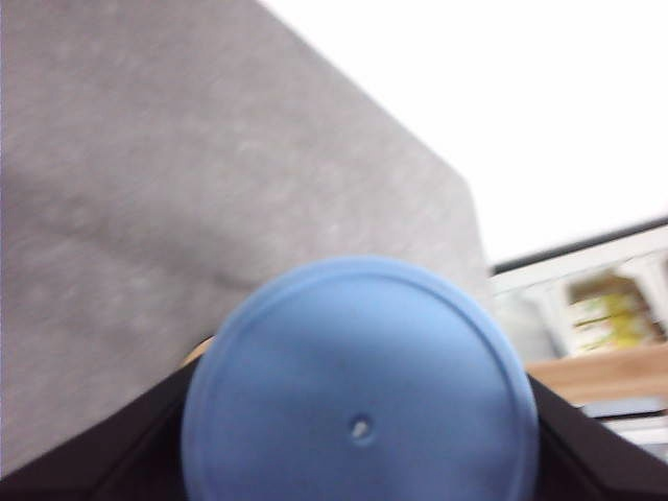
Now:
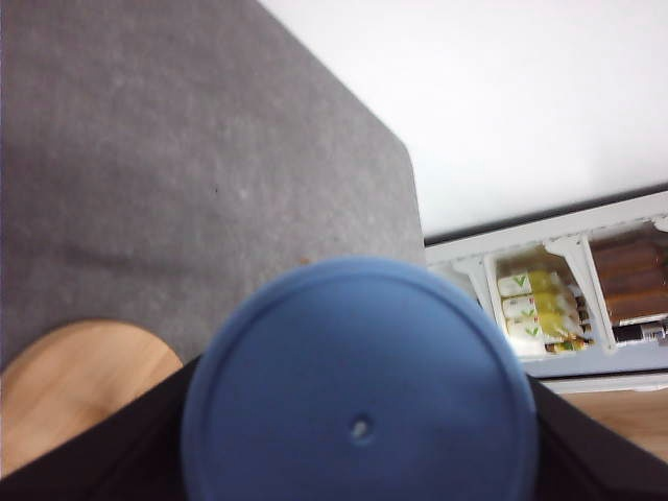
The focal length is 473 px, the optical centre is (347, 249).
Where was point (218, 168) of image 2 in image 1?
[313, 208]
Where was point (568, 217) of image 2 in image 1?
[638, 239]
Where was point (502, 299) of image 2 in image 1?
[575, 325]
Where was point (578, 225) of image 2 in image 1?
[648, 246]
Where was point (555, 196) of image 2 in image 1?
[622, 219]
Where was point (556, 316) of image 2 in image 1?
[631, 341]
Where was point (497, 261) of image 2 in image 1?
[567, 286]
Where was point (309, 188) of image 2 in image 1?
[384, 221]
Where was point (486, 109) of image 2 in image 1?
[544, 140]
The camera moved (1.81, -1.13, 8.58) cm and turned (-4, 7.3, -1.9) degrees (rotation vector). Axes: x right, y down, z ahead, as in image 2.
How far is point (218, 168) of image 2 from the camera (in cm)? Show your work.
In image 1: (313, 208)
Lens distortion: small
Without the rotation = (313, 208) rotated by (4, -7.3, 1.9) degrees = (253, 171)
Parallax in x = 253 - 218 = 35 px
Pixels from centre = 253 - 347 = -94 px
Depth = (focal length * move right - pixels from centre * move ahead) / parallax = (473 * 1.81 - (-94) * 8.58) / 35 = (856.13 - (-806.52)) / 35 = 1662.65 / 35 = 47.5 cm
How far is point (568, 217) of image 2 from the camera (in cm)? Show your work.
In image 1: (638, 239)
Lens distortion: small
Without the rotation = (638, 239) rotated by (4, -7.3, 1.9) degrees = (562, 216)
Parallax in x = 562 - 568 = -6 px, too small to triangulate
Depth: about 149.3 cm
